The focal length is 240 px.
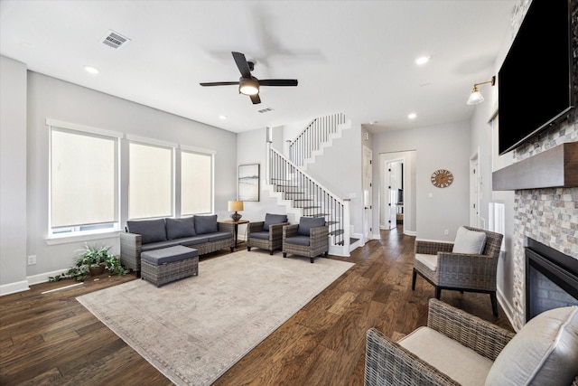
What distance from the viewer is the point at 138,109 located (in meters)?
4.71

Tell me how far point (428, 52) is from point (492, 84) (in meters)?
0.90

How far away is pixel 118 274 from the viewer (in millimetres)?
3781

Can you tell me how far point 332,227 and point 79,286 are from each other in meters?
4.64

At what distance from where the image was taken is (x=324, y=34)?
105 inches

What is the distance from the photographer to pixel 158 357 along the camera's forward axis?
73.7 inches

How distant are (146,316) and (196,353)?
3.05 ft

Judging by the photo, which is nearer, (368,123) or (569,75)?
(569,75)

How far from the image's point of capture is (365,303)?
2.77 metres

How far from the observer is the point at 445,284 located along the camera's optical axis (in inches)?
99.0

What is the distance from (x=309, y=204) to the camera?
6371 mm

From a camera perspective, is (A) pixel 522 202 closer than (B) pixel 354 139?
Yes

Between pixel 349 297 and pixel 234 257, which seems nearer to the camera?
pixel 349 297

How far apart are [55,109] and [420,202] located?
7.70 m

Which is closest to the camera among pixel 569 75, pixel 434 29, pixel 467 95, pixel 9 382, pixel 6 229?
pixel 569 75

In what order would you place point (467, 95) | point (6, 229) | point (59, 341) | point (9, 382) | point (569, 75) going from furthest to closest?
point (467, 95), point (6, 229), point (59, 341), point (9, 382), point (569, 75)

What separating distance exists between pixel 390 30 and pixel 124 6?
8.87 ft

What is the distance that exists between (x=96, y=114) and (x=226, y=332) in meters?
4.29

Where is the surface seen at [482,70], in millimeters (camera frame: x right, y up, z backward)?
(2744, 1740, -3346)

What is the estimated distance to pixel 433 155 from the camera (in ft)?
19.8

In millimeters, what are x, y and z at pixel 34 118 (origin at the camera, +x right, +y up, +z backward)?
(-3756, 1094, -3490)

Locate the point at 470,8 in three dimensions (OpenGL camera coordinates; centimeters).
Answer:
(173, 175, -225)

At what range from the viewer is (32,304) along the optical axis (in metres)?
2.78
